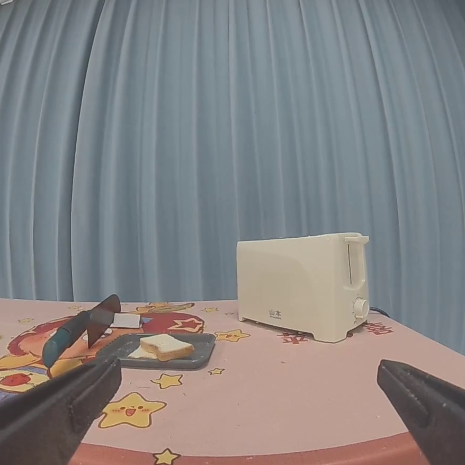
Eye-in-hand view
Q1. So how far is the dark grey tray at (204, 347) from the cream toaster at (302, 283)? Report lengths in cm. Don't use digits.
A1. eighteen centimetres

